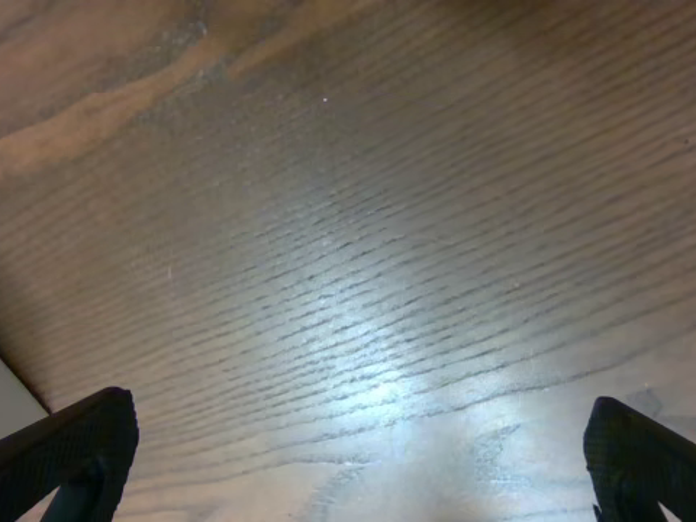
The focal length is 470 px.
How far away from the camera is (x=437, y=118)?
0.538 feet

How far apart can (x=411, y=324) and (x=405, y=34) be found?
0.359ft

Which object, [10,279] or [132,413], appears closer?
[132,413]

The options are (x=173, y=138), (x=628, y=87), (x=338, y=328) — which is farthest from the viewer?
(x=338, y=328)

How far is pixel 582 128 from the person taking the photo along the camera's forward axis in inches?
6.27

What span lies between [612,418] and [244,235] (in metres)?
0.143

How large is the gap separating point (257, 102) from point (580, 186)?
0.393 ft

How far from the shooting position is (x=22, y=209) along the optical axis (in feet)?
0.650

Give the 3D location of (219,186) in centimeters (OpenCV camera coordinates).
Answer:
(-5.0, -2.9, 18.3)

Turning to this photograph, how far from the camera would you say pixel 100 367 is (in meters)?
0.224

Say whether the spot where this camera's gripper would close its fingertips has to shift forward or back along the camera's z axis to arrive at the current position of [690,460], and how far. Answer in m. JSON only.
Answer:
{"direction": "back", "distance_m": 0.025}

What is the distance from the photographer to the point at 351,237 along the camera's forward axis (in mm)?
185

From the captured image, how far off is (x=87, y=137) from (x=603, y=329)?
8.54 inches

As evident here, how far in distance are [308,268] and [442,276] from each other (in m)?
0.054

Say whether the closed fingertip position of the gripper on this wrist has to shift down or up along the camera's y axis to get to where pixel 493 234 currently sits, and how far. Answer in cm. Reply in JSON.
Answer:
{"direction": "up", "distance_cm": 4.5}

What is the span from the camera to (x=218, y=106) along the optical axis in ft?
0.565

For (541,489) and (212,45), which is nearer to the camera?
(212,45)

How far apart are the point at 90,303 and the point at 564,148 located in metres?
0.206

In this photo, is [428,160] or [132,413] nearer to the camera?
[132,413]

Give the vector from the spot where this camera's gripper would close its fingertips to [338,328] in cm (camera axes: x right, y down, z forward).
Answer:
(-0.5, -0.6, 10.5)

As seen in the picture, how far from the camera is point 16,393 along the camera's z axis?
0.226 m

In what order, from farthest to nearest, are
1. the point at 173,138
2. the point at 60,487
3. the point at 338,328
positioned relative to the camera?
the point at 338,328, the point at 173,138, the point at 60,487

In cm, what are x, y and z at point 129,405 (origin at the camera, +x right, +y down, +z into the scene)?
(-4.3, 2.8, 9.3)

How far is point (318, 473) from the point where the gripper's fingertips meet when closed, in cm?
15.5

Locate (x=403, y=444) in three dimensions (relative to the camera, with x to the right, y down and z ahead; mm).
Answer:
(26, 85, 219)

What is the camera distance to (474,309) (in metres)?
0.189

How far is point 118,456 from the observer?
0.285ft
